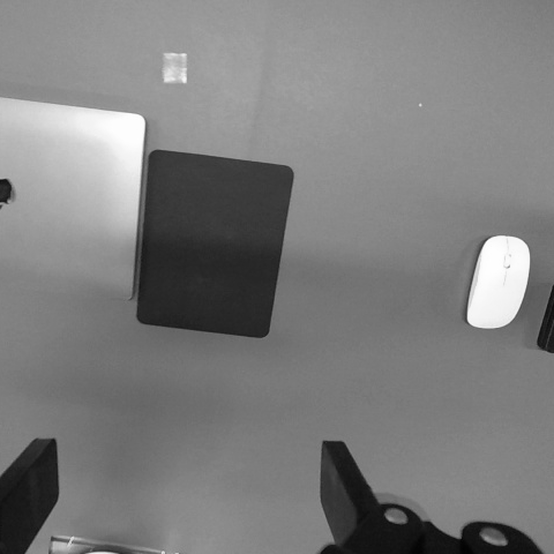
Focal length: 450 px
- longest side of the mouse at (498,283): 109 millimetres.
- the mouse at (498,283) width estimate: 64 millimetres.
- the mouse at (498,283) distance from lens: 506 millimetres.
